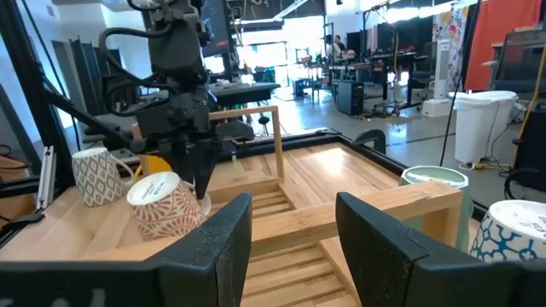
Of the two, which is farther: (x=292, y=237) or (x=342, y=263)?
(x=342, y=263)

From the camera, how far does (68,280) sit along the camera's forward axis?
0.116ft

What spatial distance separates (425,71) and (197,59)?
5.064 meters

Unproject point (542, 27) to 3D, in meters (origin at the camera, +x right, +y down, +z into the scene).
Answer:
(3.212, -1.509, 3.243)

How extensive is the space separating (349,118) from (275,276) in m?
4.235

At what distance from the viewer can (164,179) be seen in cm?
33.9

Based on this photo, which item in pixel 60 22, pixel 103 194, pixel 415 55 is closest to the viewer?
pixel 103 194

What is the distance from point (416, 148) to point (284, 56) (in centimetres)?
285.5

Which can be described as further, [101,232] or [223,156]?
[223,156]

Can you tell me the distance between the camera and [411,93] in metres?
4.753

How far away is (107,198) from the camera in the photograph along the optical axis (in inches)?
22.41

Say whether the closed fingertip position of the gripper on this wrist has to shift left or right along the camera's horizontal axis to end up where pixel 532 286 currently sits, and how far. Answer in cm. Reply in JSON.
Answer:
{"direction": "right", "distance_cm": 2.3}

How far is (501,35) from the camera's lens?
144.40 inches

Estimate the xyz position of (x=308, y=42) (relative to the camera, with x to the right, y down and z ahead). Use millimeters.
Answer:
(667, -2022, 4920)

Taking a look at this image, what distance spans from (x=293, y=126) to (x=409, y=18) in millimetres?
2571

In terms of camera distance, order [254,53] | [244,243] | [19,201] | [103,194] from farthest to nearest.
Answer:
[254,53] → [19,201] → [103,194] → [244,243]

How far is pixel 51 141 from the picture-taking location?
0.643 metres

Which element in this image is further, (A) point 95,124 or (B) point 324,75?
(B) point 324,75

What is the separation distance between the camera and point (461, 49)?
4.004m

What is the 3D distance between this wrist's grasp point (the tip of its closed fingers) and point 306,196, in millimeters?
407

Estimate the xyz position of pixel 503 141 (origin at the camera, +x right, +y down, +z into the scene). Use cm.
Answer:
(223.5, -13.4, 261.5)

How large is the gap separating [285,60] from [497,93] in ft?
10.569

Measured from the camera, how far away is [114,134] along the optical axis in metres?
0.697

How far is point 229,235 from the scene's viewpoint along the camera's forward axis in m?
0.071

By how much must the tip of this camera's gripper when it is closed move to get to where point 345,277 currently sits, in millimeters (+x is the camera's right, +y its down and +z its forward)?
(71, 117, 193)

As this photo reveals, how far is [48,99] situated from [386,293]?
784 millimetres

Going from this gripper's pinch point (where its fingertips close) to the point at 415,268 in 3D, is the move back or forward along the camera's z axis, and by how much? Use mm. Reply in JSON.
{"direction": "back", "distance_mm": 52}
